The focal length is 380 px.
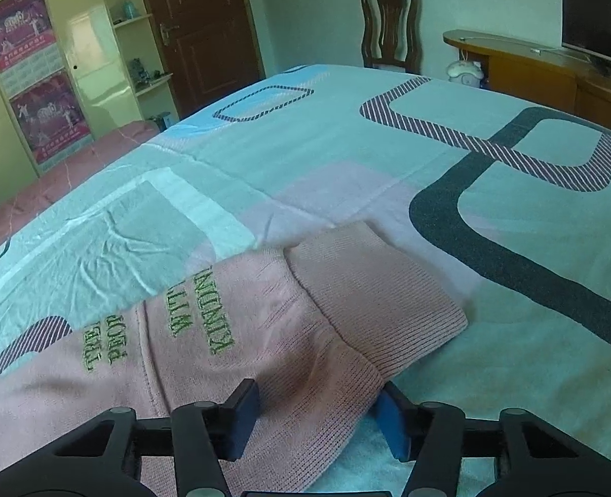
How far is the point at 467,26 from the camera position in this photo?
1.546m

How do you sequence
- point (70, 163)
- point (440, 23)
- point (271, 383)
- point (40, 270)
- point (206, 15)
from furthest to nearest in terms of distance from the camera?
1. point (206, 15)
2. point (440, 23)
3. point (70, 163)
4. point (40, 270)
5. point (271, 383)

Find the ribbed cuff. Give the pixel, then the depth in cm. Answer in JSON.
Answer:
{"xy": [377, 296], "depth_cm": 18.5}

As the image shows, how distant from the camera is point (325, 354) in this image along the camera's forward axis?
0.160 metres

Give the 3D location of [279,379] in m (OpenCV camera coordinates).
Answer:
(-0.012, 0.056, 0.156)

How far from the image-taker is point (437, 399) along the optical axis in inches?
5.45

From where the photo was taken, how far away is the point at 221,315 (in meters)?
0.200

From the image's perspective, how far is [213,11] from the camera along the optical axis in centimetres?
255.0

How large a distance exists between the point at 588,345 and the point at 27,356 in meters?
0.344

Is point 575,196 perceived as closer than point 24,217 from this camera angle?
Yes

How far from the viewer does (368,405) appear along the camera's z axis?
0.138 meters

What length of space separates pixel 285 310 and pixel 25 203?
1.554 m

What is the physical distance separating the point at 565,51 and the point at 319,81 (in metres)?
1.437

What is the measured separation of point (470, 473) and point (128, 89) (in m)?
2.521

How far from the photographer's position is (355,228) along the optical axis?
227 mm

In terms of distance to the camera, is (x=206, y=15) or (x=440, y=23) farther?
(x=206, y=15)

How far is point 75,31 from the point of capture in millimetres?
1650

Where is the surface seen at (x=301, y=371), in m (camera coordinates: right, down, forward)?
(-0.002, 0.053, 0.157)
